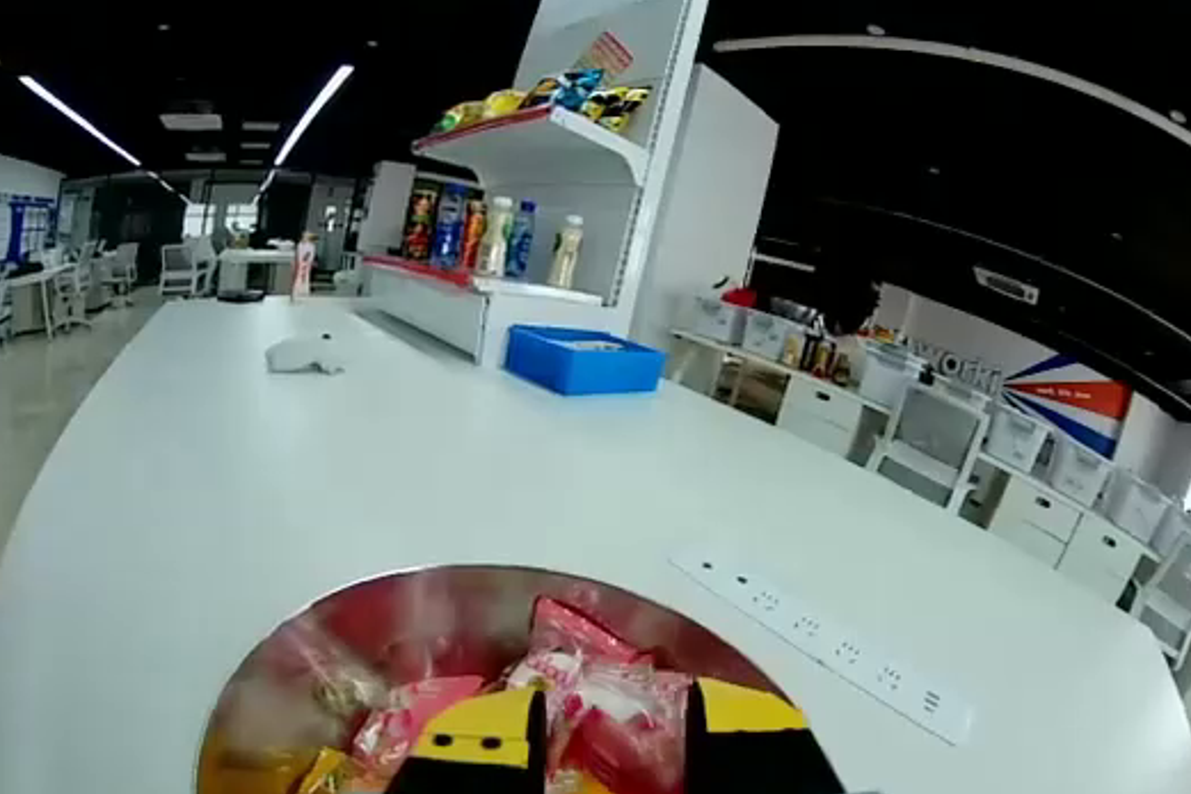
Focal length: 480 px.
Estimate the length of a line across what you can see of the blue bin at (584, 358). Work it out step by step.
Physical size ~ 32.9 cm
Edges: (503, 355), (665, 370)
Size in pixels = sqrt((665 - 503)**2 + (370 - 355)**2) = 163 px
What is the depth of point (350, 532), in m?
0.337
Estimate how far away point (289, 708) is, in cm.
12.6
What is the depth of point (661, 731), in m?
0.157
